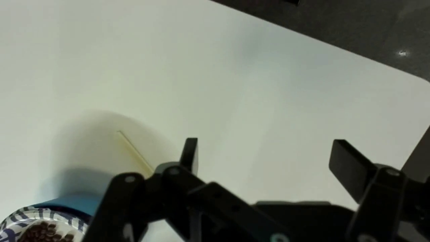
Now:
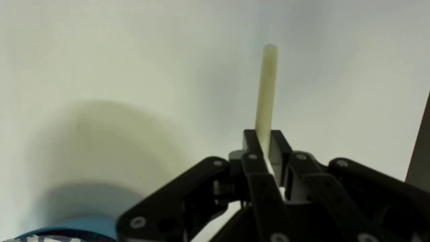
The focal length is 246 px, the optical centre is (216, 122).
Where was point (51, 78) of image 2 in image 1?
[80, 89]
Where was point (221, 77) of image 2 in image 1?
[214, 117]
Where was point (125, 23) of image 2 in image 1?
[144, 59]
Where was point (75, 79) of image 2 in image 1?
[98, 94]
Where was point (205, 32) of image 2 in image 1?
[208, 78]
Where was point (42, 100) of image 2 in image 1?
[71, 104]
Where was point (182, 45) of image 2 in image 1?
[187, 85]
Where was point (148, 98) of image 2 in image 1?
[152, 120]
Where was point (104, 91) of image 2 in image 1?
[118, 107]
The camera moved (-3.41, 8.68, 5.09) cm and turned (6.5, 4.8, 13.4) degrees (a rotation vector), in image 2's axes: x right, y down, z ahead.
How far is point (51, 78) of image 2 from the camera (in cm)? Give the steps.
Match in image 1: (80, 89)
Lens distortion: small
Without the rotation = (80, 89) rotated by (-6.5, -4.8, -13.4) degrees = (51, 152)
Parallax in y = 152 − 78 = 74 px
Pixels from centre = 152 − 122 = 30 px
Depth = (focal length × move down − pixels from centre × move ahead) / parallax = (246 × 8.68 − 30 × 5.09) / 74 = (2135.28 − 152.7) / 74 = 1982.58 / 74 = 26.8 cm
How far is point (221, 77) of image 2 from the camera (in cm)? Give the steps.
Match in image 1: (214, 117)
Lens distortion: small
Without the rotation = (214, 117) rotated by (-6.5, -4.8, -13.4) degrees = (196, 148)
Parallax in y = 148 − 77 = 71 px
Pixels from centre = 148 − 122 = 26 px
Depth = (focal length × move down − pixels from centre × move ahead) / parallax = (246 × 8.68 − 26 × 5.09) / 71 = (2135.28 − 132.34) / 71 = 2002.94 / 71 = 28.2 cm
